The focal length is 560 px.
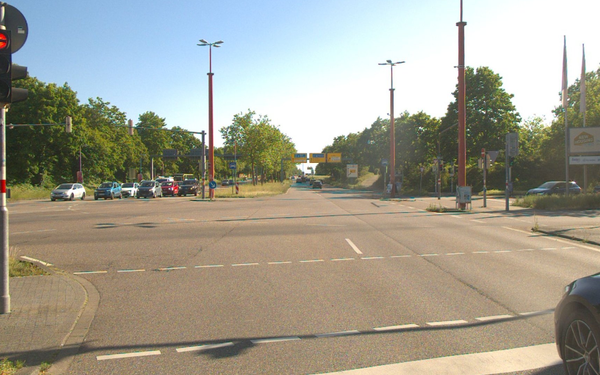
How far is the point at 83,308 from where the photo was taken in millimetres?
6949

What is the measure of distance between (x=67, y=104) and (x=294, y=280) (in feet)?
204

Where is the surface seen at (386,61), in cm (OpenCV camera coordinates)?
(833, -1154, 5393)

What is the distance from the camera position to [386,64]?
55.4 m

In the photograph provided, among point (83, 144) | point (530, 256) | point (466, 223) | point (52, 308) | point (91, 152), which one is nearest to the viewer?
point (52, 308)

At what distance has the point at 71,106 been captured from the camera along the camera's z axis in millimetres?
64786

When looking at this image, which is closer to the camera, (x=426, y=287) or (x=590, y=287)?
(x=590, y=287)

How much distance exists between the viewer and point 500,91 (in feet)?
214

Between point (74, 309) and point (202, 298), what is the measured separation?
161cm

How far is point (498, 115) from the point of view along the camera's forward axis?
64.0 metres

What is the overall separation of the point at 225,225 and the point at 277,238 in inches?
188

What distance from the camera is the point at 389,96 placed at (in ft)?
181

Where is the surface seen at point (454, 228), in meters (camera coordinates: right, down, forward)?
(5.09, 1.30, 18.61)

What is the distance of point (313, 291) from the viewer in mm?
8204

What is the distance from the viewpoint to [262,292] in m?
8.03

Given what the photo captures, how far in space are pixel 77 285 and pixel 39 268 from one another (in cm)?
156

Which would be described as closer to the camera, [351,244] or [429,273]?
[429,273]

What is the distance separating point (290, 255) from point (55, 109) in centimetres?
5747

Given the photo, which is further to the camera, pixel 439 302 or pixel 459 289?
pixel 459 289

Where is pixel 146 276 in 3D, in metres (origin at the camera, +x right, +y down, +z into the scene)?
(-2.57, 1.41, 9.44)

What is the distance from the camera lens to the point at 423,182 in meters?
77.5

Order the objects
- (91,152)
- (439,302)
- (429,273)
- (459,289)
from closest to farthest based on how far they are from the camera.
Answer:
(439,302) → (459,289) → (429,273) → (91,152)

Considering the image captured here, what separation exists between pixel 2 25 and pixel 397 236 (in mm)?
12019
